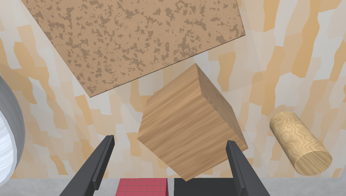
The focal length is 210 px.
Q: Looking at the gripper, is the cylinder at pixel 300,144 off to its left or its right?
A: right
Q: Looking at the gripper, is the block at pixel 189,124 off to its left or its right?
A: right
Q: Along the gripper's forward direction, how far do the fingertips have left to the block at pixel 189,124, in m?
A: 0.010m
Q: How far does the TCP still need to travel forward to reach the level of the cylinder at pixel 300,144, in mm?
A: 21mm
